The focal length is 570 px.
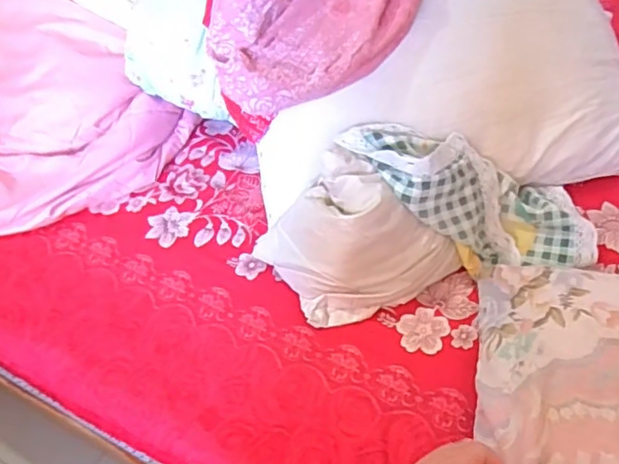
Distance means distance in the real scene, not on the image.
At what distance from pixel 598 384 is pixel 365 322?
1.028ft

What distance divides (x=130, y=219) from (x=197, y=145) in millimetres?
185

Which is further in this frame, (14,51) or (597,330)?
(14,51)

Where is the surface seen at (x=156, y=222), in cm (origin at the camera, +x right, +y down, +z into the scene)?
(-24.4, -1.5, 95.7)

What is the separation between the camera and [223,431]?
2.305 feet

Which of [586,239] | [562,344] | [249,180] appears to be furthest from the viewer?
[249,180]

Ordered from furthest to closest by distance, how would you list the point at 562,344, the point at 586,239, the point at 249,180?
the point at 249,180 → the point at 586,239 → the point at 562,344

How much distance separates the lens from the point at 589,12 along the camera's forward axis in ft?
2.922

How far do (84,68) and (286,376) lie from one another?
64.1 centimetres

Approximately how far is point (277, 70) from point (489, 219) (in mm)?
365

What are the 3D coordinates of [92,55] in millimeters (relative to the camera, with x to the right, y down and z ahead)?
(-365, -301, 1027)

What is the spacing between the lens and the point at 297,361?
75.7 centimetres

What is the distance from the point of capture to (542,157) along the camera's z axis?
81.9 centimetres

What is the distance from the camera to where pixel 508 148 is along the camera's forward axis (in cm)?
81.5

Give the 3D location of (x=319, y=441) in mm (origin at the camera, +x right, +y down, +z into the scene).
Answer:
(13, 248, 677)

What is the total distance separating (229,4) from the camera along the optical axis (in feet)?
2.393

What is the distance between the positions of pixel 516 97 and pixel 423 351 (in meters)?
0.390

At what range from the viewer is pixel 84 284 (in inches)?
35.04

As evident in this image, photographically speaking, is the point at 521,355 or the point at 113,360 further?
the point at 113,360

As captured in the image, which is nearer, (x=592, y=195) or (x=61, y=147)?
(x=592, y=195)

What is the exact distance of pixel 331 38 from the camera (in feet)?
2.555

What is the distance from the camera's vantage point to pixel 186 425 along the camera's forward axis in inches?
28.11

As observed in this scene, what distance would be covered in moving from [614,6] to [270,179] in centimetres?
84.3
